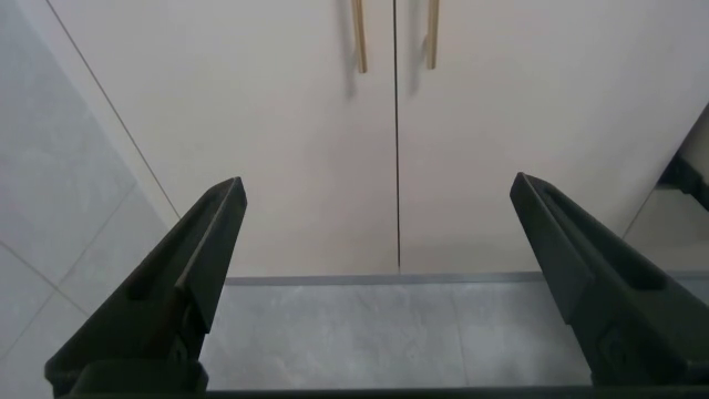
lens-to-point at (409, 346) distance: 31.3 inches
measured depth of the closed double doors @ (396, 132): 20.8 inches
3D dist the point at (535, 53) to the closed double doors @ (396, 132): 7.9 inches
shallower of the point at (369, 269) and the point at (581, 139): the point at (581, 139)
